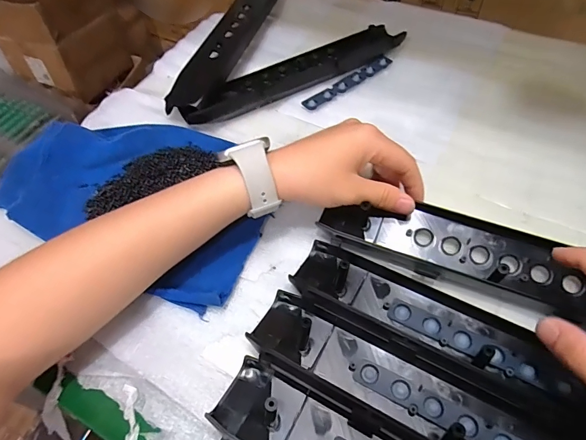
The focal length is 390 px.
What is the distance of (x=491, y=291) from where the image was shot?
0.974 ft

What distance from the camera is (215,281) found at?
0.312 meters

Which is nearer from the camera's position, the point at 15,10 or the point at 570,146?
the point at 570,146

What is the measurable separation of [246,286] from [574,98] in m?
0.383

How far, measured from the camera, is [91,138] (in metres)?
0.377

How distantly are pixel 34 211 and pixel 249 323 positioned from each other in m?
0.230

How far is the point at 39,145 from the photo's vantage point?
36.7 cm

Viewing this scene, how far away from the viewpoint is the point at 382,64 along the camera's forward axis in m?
0.456

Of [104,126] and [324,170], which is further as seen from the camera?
[104,126]

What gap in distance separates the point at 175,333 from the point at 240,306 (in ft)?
0.170

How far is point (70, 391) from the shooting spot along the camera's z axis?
28.1 centimetres

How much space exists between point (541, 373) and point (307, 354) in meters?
0.155

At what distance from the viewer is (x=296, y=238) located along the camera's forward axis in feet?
1.103

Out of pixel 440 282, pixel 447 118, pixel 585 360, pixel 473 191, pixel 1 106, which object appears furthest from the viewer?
pixel 1 106

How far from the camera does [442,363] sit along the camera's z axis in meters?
0.259

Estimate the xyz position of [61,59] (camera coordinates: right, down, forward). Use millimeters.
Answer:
(-769, -533, 1298)

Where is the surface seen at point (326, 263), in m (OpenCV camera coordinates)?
(0.027, 0.035, 0.313)

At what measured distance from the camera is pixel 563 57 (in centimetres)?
44.9

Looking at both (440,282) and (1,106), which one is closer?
(440,282)

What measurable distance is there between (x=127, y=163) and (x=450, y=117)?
33.1cm

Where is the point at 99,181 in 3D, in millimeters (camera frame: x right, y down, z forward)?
(-188, -38, 380)

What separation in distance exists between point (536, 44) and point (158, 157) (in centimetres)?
45.7

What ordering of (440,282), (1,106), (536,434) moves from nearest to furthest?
(536,434) → (440,282) → (1,106)
